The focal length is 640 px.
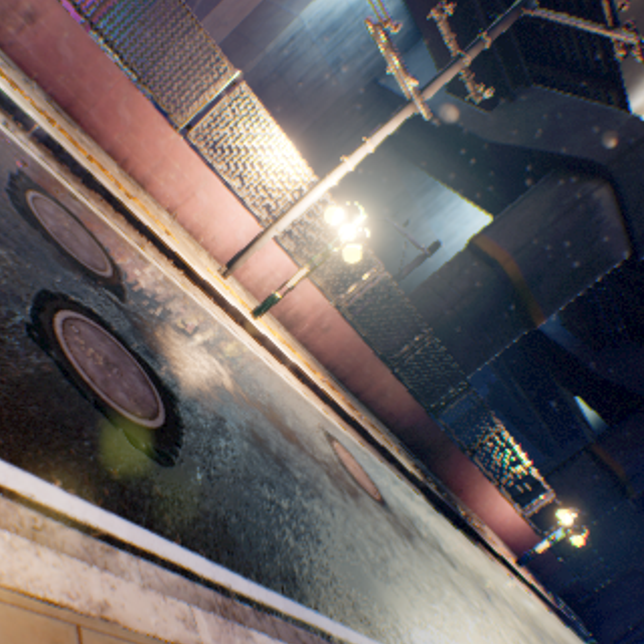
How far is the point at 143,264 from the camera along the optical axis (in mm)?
7451

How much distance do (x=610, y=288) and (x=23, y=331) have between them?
2671cm

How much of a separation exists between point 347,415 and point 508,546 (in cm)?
1358

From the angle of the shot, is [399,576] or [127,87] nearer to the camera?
[399,576]

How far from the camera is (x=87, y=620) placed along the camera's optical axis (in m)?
1.94

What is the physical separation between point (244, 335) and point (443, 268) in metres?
9.54

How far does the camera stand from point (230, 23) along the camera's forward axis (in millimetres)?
23787

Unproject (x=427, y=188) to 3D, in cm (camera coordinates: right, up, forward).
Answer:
(401, 531, 2726)

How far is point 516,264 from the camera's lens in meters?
17.4

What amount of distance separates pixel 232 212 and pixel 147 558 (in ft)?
28.3

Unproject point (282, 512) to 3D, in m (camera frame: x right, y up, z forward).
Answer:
(-0.35, -1.57, 5.23)

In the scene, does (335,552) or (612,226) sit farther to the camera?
(612,226)

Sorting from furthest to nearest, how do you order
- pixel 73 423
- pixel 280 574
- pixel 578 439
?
pixel 578 439 > pixel 280 574 > pixel 73 423

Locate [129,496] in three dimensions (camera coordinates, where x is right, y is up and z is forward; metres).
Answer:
(-1.01, -0.92, 3.21)

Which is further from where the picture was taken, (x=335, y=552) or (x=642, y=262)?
(x=642, y=262)

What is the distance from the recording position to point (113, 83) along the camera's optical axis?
900 cm

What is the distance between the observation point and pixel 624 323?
94.5ft

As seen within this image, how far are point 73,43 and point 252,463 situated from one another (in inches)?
254

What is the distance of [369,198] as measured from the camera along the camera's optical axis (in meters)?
26.2

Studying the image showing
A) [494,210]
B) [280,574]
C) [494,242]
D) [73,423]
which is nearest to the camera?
[73,423]

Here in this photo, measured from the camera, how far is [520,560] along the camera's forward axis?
66.1 ft

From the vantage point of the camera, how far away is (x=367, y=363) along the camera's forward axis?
1463cm

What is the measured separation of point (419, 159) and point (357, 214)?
3.81 meters
